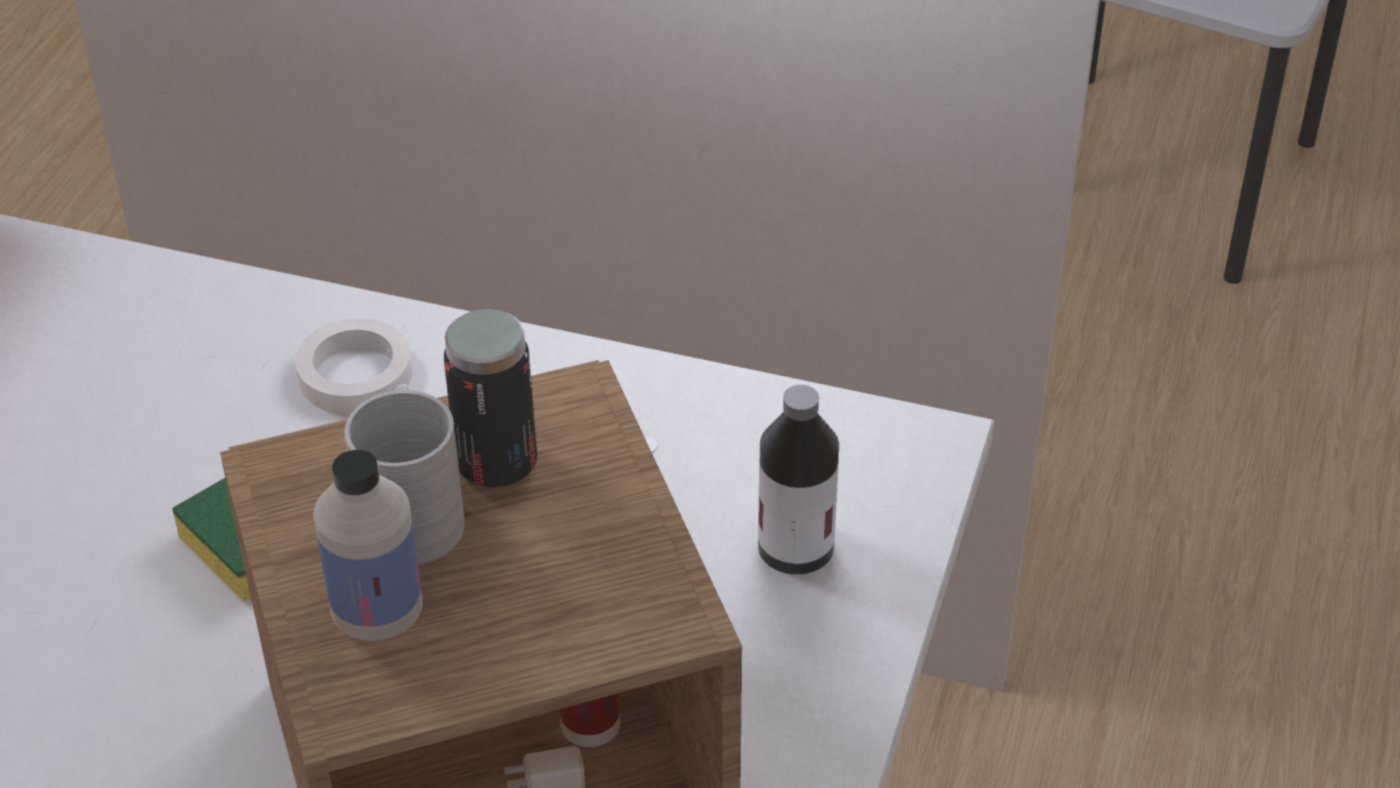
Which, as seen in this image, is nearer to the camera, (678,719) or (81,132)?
(678,719)

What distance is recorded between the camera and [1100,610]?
117.25 inches

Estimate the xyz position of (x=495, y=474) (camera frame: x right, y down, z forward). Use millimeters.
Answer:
(-150, 59, 1662)

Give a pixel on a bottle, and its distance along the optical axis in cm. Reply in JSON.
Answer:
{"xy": [367, 550], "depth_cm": 151.0}

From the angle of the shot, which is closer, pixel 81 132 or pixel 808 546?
pixel 808 546

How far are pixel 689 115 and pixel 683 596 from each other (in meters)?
0.92

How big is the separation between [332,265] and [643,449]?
111.1 cm

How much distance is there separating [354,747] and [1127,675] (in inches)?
62.95

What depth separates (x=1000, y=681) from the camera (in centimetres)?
286.7

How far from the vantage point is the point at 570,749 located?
1785mm

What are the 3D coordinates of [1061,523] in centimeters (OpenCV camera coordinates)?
(49.2, 17.6, 309.1)

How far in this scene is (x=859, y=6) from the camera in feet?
7.37

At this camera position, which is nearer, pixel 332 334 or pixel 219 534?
pixel 219 534

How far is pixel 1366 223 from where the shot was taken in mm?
3551

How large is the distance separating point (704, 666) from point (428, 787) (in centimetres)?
34.3

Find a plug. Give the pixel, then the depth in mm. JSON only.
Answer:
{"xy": [550, 769], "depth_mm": 1772}

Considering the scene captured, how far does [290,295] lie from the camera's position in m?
2.25

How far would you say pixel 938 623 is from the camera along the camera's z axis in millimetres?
2829

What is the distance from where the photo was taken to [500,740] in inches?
72.27
